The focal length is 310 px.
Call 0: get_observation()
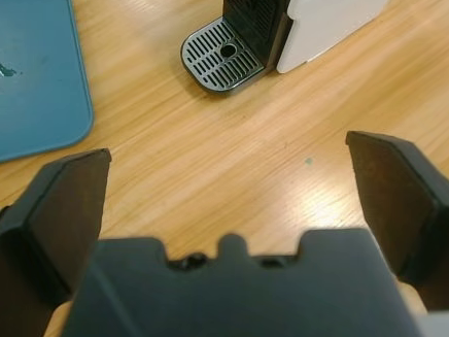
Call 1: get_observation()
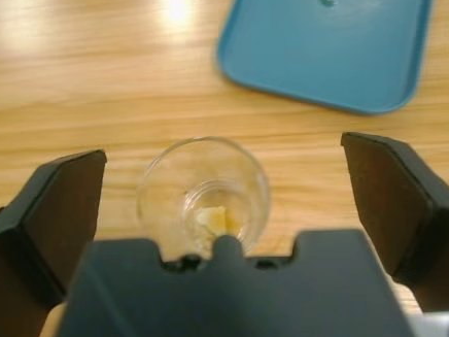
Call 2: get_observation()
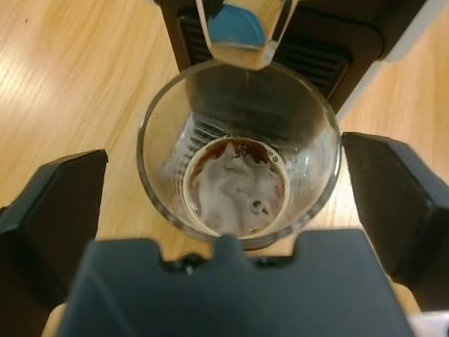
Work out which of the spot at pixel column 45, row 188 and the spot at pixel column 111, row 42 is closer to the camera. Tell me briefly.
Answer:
Going with the spot at pixel column 45, row 188.
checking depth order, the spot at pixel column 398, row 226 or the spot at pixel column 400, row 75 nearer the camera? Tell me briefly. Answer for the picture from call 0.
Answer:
The spot at pixel column 398, row 226 is closer to the camera.
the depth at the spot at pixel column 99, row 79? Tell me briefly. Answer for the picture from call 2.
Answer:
It's roughly 24.3 cm from the lens.
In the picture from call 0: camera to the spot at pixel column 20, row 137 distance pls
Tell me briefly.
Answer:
Around 33.9 cm.
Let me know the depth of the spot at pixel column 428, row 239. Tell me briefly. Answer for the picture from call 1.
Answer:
It's about 7.5 cm away.
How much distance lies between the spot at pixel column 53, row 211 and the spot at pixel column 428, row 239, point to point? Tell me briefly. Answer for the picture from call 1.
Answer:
9.8 cm or so.
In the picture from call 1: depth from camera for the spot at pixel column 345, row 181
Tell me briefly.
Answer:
Roughly 24.0 cm.
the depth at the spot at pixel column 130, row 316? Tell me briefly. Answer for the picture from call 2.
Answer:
Close to 4.6 cm.
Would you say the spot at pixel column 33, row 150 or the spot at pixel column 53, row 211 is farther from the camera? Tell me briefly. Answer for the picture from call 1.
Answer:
The spot at pixel column 33, row 150 is farther.
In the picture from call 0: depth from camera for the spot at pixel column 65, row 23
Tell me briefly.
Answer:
Depth: 38.0 cm.
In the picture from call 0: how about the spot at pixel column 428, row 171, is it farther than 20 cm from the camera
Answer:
no
